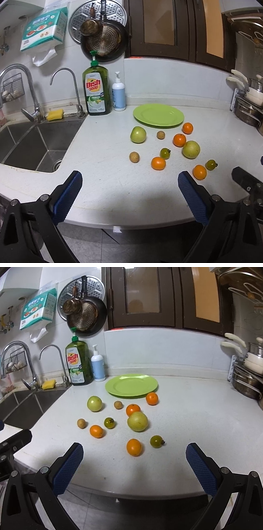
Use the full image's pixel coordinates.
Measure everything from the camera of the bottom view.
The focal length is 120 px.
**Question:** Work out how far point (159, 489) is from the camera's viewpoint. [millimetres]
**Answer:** About 177 mm from the camera.

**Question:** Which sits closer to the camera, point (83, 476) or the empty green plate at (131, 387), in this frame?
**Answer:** Point (83, 476) sits closer.

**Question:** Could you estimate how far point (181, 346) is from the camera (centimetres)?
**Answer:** Point (181, 346) sits about 56.3 cm away.

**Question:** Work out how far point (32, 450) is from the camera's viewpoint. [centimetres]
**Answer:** Close to 24.8 cm.

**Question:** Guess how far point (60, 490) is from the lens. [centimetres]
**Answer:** 5.8 cm from the camera.

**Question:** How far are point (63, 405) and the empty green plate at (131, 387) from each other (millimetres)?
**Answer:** roughly 293 mm

